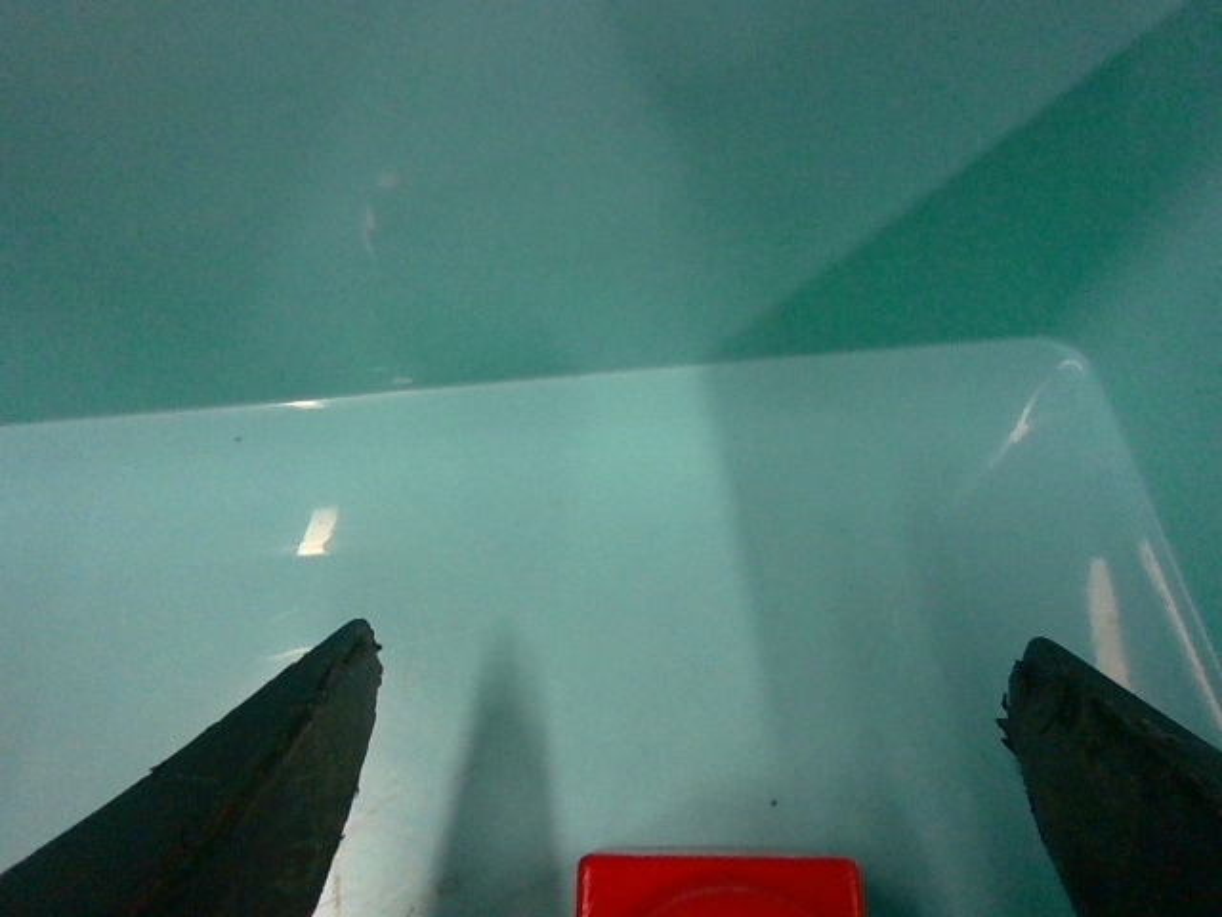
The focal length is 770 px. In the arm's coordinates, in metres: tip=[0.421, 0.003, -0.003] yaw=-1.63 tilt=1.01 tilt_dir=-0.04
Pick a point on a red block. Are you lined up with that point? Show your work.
Red block: pixel (617, 883)
Spot straight below the gripper: (683, 688)
Gap right in the image ≈ -0.008 m
Gap up in the image ≈ -0.028 m
Image right, in the arm's axes = (cos(yaw), sin(yaw)) = (cos(-1.63), sin(-1.63)) = (-0.059, -0.998)
Image up, in the arm's axes = (-sin(yaw), cos(yaw)) = (0.998, -0.059)
Move = gap right * image right + gap up * image up = -0.008 * (-0.059, -0.998) + (-0.028) * (0.998, -0.059) = (-0.027, 0.010) m
Goal = tip + move = (0.421, 0.003) + (-0.027, 0.010) = (0.394, 0.013) m
Distance to move = sqrt((-0.027)^2 + 0.010^2) = 0.029 m
Lined up (within 0.02 m)? 0.029 >= 0.02, so no
